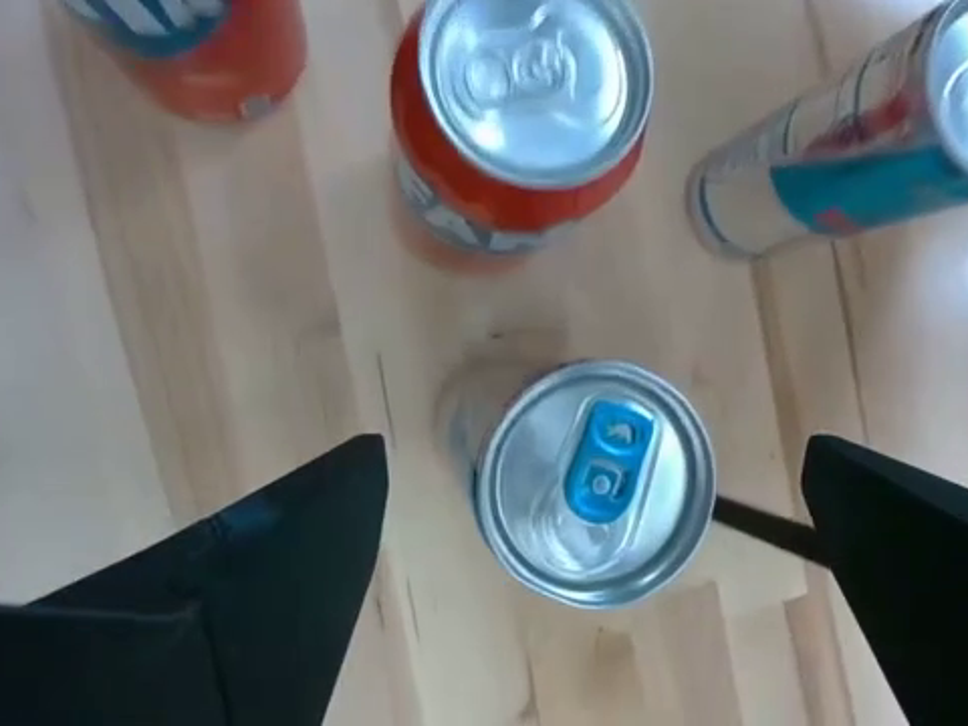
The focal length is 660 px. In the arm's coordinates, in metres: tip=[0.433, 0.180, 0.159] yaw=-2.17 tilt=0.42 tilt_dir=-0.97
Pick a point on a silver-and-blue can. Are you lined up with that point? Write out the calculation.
Silver-and-blue can: at (595, 480)
Where the gripper would land: (581, 449)
Offset right in the image: about 0.003 m
Offset up in the image: about -0.006 m
Image right, in the arm's axes = (cos(yaw), sin(yaw)) = (cos(-2.17), sin(-2.17)) = (-0.564, -0.826)
Image up, in the arm's axes = (-sin(yaw), cos(yaw)) = (0.826, -0.564)
Move = offset right * image right + offset up * image up = 0.003 * (-0.564, -0.826) + (-0.006) * (0.826, -0.564) = (-0.007, 0.001) m
New position = tip + move = (0.433, 0.180) + (-0.007, 0.001) = (0.426, 0.181) m
Length of the move = sqrt((-0.007)^2 + 0.001^2) = 0.007 m
Lined up (within 0.02 m)? 0.007 < 0.02, so yes
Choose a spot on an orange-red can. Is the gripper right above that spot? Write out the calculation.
Orange-red can: at (521, 122)
Where the gripper would land: (581, 449)
Offset right in the image: about -0.012 m
Offset up in the image: about 0.071 m
Image right, in the arm's axes = (cos(yaw), sin(yaw)) = (cos(-2.17), sin(-2.17)) = (-0.564, -0.826)
Image up, in the arm's axes = (-sin(yaw), cos(yaw)) = (0.826, -0.564)
Move = offset right * image right + offset up * image up = -0.012 * (-0.564, -0.826) + 0.071 * (0.826, -0.564) = (0.065, -0.030) m
New position = tip + move = (0.433, 0.180) + (0.065, -0.030) = (0.498, 0.150) m
Length of the move = sqrt(0.065^2 + (-0.030)^2) = 0.072 m
Lined up (within 0.02 m)? 0.072 >= 0.02, so no
